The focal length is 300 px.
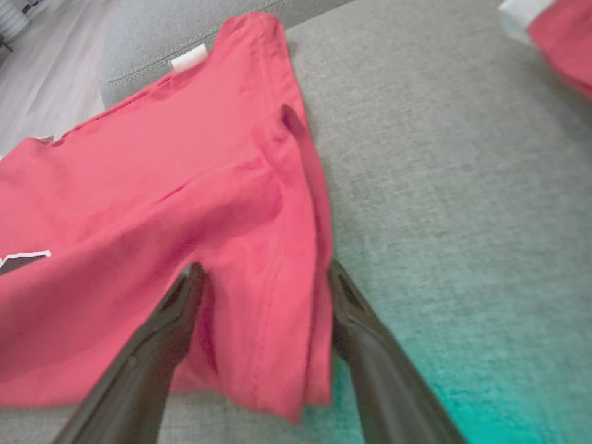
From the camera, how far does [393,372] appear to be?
67 mm

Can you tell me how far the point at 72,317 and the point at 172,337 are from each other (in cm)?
6.7

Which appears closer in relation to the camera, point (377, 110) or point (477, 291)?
point (477, 291)

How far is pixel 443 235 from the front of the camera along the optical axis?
0.324 ft

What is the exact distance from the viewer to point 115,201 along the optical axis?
0.148 m

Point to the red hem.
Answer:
[288, 259]

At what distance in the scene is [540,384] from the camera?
0.074 meters

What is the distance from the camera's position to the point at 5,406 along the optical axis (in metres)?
0.104

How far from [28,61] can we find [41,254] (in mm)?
2445

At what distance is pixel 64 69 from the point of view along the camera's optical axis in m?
1.434

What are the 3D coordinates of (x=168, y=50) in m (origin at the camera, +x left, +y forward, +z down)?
(0.148, 0.348, -0.199)

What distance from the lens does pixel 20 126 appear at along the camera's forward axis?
4.155 ft

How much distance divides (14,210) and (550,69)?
0.937 feet

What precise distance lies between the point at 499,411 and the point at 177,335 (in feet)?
0.268

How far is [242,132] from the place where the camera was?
0.145 metres

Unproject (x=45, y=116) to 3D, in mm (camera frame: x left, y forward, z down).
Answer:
(1087, 1216, -468)

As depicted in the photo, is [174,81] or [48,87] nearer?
[174,81]

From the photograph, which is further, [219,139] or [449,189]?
[219,139]
